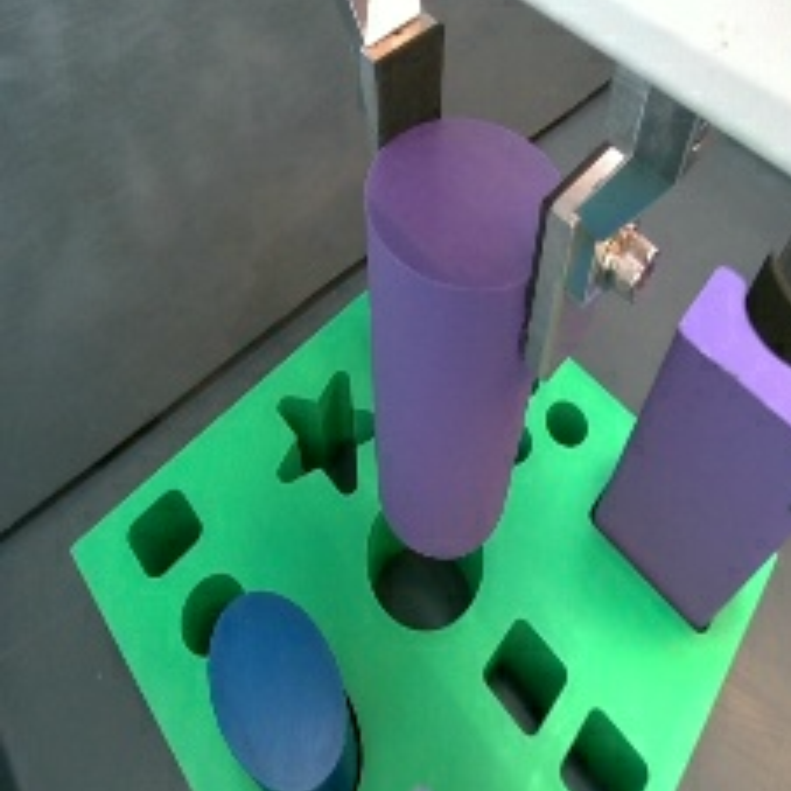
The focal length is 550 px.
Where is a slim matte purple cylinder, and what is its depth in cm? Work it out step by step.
Pixel: (453, 204)
Endpoints: (373, 327), (519, 347)
Apparent span = sqrt((519 - 373)**2 + (347 - 327)**2) = 147 px
True span ~ 4.0 cm
Depth = focal length * true span / apparent span = 550 * 4.0 / 147 = 15.0 cm
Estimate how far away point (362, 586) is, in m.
0.24
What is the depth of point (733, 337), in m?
0.18
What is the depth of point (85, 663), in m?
0.26
